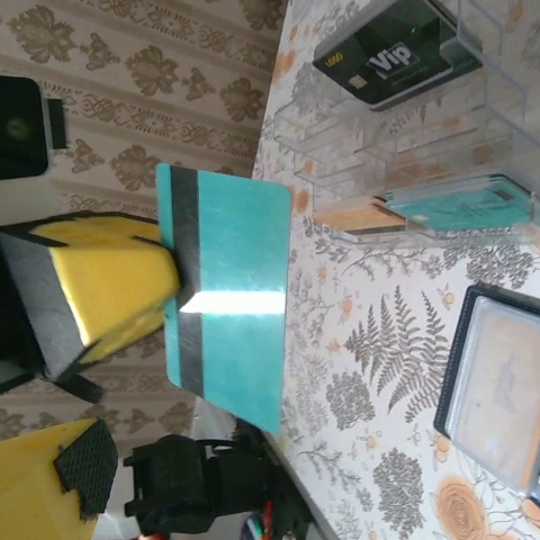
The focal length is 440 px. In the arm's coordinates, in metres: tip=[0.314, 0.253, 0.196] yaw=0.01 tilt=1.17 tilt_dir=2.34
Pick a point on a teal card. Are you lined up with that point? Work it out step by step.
Teal card: at (227, 298)
Going straight down, the gripper lands: right of the image
Gap right in the image ≈ -0.051 m
Gap up in the image ≈ 0.040 m
Image right, in the arm's axes = (cos(yaw), sin(yaw)) = (cos(0.01), sin(0.01)) = (1.000, 0.010)
Image up, in the arm's axes = (-sin(yaw), cos(yaw)) = (-0.010, 1.000)
Move = gap right × image right + gap up × image up = -0.051 × (1.000, 0.010) + 0.040 × (-0.010, 1.000) = (-0.051, 0.039) m
New position = tip + move = (0.314, 0.253) + (-0.051, 0.039) = (0.263, 0.292) m
Length of the move = √((-0.051)² + 0.039²) = 0.064 m
Lined up (within 0.02 m)? 0.064 ≥ 0.02, so no
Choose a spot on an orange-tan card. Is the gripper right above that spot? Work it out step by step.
Orange-tan card: at (503, 377)
Going straight down, the gripper lands: right of the image
Gap right in the image ≈ -0.084 m
Gap up in the image ≈ 0.019 m
Image right, in the arm's axes = (cos(yaw), sin(yaw)) = (cos(0.01), sin(0.01)) = (1.000, 0.010)
Image up, in the arm's axes = (-sin(yaw), cos(yaw)) = (-0.010, 1.000)
Move = gap right × image right + gap up × image up = -0.084 × (1.000, 0.010) + 0.019 × (-0.010, 1.000) = (-0.084, 0.018) m
New position = tip + move = (0.314, 0.253) + (-0.084, 0.018) = (0.230, 0.271) m
Length of the move = √((-0.084)² + 0.018²) = 0.086 m
Lined up (within 0.02 m)? 0.086 ≥ 0.02, so no
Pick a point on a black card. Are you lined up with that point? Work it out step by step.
Black card: at (396, 51)
Going straight down, the gripper lands: right of the image
Gap right in the image ≈ -0.053 m
Gap up in the image ≈ 0.183 m
Image right, in the arm's axes = (cos(yaw), sin(yaw)) = (cos(0.01), sin(0.01)) = (1.000, 0.010)
Image up, in the arm's axes = (-sin(yaw), cos(yaw)) = (-0.010, 1.000)
Move = gap right × image right + gap up × image up = -0.053 × (1.000, 0.010) + 0.183 × (-0.010, 1.000) = (-0.055, 0.182) m
New position = tip + move = (0.314, 0.253) + (-0.055, 0.182) = (0.259, 0.435) m
Length of the move = √((-0.055)² + 0.182²) = 0.190 m
Lined up (within 0.02 m)? 0.190 ≥ 0.02, so no
